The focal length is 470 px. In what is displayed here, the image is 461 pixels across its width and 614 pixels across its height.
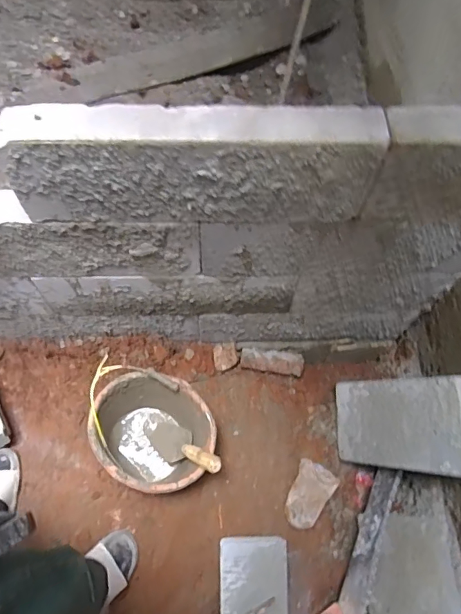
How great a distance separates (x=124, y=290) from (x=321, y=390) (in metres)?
0.610

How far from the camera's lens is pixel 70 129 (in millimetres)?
671

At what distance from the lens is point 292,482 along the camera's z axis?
1.195m

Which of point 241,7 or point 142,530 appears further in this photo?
point 241,7

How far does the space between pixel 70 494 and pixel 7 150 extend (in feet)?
2.724

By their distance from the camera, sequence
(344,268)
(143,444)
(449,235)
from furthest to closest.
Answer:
(143,444), (344,268), (449,235)

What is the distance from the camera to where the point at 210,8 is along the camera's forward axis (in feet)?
6.454

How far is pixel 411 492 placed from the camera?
3.884 feet

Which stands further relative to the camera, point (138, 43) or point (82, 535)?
point (138, 43)

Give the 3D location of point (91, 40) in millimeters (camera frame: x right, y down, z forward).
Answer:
(-569, -1088, 1900)

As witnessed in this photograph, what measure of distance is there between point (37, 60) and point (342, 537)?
6.361 ft

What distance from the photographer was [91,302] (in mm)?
1125

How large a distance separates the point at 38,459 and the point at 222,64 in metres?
1.610

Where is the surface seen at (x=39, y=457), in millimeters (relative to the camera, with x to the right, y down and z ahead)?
(-489, 385, 1193)

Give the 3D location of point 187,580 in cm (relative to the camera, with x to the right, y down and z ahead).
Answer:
(-10.5, 65.9, 111.8)

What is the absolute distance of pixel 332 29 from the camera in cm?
186.3

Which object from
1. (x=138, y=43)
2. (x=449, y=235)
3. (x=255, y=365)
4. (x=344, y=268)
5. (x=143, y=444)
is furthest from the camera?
(x=138, y=43)

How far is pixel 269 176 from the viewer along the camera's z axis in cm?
74.4

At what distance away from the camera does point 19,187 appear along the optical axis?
2.490ft

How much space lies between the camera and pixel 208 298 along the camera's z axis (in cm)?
112.2

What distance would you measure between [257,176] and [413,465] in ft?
2.373

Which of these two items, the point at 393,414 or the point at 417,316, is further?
the point at 417,316

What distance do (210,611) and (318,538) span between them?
0.307 m
